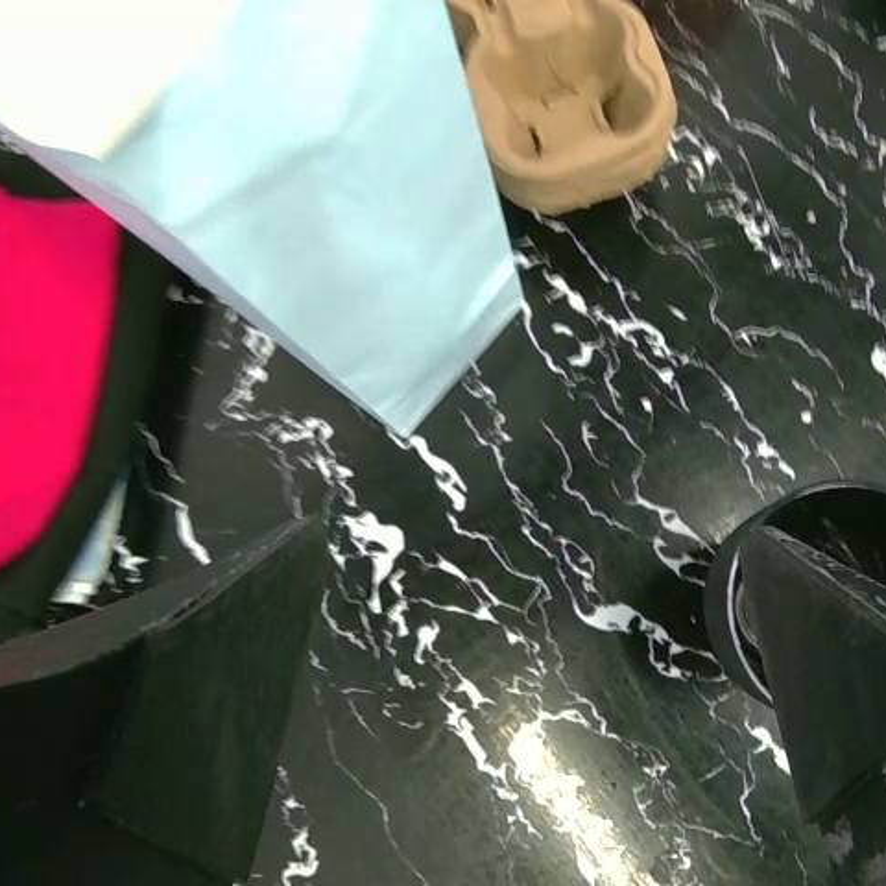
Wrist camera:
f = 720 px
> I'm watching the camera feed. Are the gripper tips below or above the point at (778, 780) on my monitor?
above
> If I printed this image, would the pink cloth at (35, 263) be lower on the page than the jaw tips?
no
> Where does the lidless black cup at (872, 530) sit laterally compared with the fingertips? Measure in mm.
right 131
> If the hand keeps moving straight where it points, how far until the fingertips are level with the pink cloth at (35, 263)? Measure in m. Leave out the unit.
0.272
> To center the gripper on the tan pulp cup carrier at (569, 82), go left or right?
right
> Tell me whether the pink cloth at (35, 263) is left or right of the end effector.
left
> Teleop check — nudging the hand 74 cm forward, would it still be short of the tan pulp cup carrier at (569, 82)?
no
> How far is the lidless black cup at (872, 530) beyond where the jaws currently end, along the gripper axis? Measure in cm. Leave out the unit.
7.8
